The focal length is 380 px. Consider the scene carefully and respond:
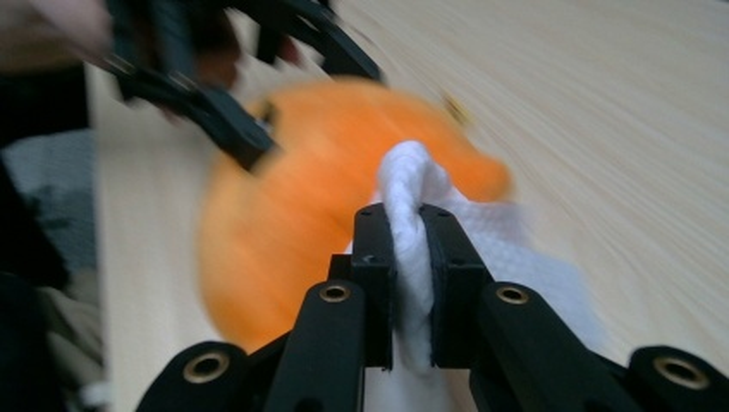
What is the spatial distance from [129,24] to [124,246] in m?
0.136

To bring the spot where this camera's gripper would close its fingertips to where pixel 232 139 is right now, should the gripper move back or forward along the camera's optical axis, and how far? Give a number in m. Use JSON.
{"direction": "forward", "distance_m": 0.031}

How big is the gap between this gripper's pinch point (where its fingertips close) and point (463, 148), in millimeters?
44

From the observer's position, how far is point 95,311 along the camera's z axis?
0.981 feet

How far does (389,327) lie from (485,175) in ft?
0.235

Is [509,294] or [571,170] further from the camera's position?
[571,170]

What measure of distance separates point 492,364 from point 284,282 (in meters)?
0.057

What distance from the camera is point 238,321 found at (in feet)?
0.330

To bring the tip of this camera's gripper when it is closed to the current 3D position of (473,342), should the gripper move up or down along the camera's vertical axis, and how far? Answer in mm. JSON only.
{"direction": "down", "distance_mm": 20}

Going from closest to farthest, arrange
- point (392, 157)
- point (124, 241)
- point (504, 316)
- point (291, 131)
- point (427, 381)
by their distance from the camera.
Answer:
point (504, 316) → point (427, 381) → point (392, 157) → point (291, 131) → point (124, 241)

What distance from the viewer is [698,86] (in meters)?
0.288

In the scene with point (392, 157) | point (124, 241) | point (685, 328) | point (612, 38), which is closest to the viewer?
point (392, 157)

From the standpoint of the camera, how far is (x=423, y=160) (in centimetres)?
10.9

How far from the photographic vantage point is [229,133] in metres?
0.143

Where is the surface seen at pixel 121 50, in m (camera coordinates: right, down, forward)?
(-0.093, -0.059, 0.142)

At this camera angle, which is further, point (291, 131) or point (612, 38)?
point (612, 38)

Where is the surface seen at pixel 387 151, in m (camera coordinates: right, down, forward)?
(0.007, -0.017, 0.118)

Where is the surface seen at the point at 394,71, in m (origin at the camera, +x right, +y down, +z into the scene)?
(0.028, -0.121, 0.336)

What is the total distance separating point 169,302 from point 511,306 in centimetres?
19.1

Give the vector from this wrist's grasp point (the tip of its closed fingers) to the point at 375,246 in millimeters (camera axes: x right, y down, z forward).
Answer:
(-6, 2, -34)

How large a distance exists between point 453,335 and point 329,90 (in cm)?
11.3

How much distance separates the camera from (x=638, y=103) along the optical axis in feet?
0.917

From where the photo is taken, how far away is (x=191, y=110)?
15.0 cm

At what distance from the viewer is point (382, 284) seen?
0.072m

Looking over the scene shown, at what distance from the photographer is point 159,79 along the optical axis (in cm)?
14.7

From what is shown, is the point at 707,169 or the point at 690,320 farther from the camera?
the point at 707,169
